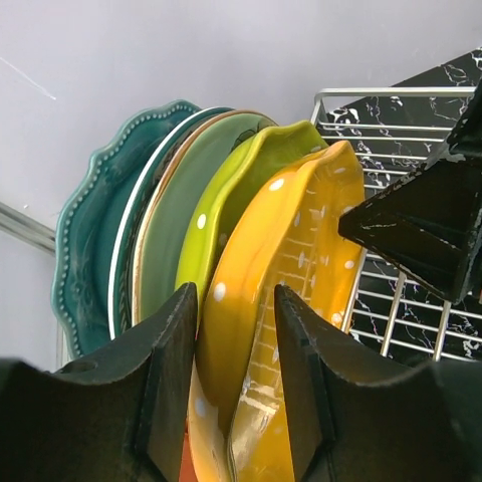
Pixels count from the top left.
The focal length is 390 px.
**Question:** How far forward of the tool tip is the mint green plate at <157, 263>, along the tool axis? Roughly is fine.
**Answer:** 3 centimetres

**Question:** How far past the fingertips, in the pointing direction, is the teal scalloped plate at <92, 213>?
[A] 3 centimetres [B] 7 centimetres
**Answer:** B

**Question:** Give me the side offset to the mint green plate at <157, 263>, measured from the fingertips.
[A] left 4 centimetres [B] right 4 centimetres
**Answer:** A

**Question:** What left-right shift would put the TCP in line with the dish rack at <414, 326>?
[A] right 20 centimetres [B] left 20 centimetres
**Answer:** A

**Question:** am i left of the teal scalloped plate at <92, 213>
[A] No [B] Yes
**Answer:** A

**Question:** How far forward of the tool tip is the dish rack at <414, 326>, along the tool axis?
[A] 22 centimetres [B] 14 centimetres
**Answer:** B

